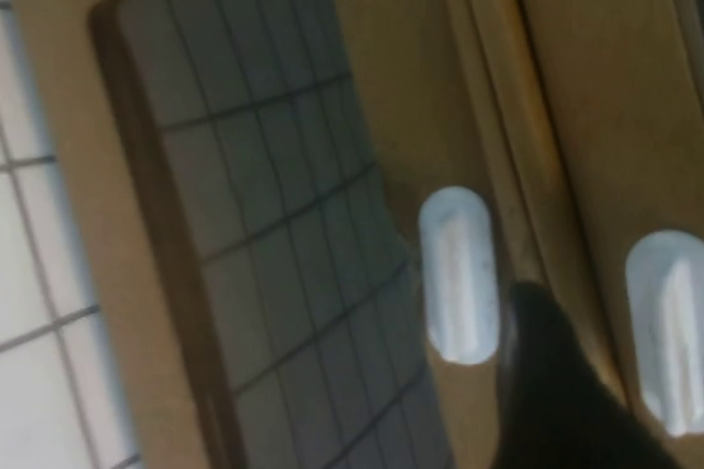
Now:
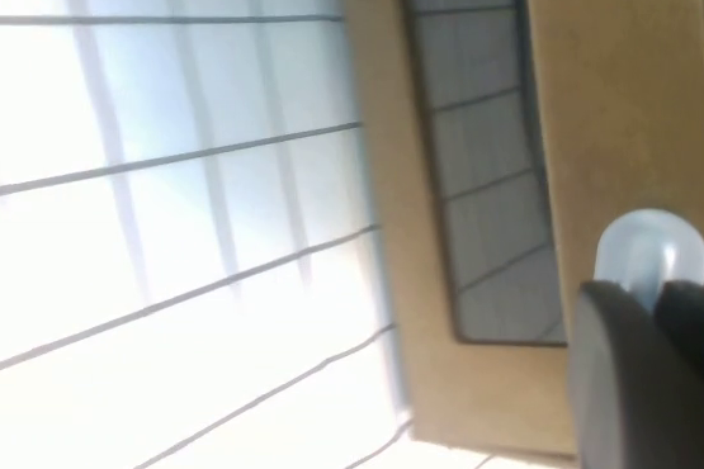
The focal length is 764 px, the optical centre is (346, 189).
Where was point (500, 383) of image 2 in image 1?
out of view
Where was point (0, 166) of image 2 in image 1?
out of view
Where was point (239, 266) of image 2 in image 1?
out of view
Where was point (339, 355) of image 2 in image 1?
out of view
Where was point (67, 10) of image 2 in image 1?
out of view
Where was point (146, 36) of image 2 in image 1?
out of view
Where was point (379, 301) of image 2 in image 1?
out of view
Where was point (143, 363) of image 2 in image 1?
out of view
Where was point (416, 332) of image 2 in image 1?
out of view
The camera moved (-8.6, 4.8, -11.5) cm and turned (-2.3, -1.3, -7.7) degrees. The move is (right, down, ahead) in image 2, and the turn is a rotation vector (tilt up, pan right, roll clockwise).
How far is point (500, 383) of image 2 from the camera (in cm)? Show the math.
Same point in image 1: out of view, so can't triangulate
Depth by eye ≈ 32.6 cm
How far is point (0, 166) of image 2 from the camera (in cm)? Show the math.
Same point in image 1: out of view, so can't triangulate
Depth by eye ≈ 22.1 cm
